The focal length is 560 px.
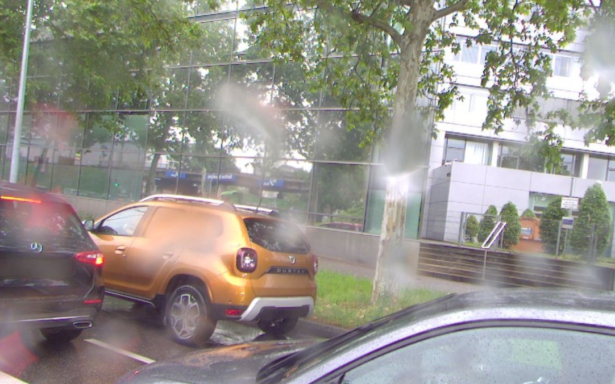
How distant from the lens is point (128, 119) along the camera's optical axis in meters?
36.4

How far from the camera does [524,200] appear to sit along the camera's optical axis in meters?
36.8

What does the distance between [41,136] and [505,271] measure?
41100 mm

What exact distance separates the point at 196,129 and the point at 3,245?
98.0 feet

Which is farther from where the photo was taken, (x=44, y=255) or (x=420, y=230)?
(x=420, y=230)

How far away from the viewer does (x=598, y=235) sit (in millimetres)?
18894

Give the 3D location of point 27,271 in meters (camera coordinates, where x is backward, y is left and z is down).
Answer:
(-5.00, 2.38, 0.67)

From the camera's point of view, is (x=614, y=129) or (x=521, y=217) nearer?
(x=614, y=129)

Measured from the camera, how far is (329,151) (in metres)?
29.4

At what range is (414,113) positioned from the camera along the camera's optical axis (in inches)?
389

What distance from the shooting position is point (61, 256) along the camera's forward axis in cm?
525

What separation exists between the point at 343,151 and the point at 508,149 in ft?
67.0

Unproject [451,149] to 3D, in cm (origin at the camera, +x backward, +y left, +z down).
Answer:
(-4444, -1161, -333)

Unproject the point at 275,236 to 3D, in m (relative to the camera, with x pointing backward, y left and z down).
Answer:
(-6.87, 0.37, 0.53)

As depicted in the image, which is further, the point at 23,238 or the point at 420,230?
the point at 420,230

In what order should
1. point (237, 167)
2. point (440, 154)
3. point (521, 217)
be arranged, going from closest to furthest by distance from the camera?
point (237, 167) < point (521, 217) < point (440, 154)

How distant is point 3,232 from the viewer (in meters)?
5.34

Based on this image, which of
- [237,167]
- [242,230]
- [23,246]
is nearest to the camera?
[23,246]

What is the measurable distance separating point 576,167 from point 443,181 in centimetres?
1376

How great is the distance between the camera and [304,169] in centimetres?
2255

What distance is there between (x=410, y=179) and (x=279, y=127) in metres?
20.5

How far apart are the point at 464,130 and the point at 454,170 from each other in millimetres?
7323

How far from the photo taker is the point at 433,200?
1645 inches
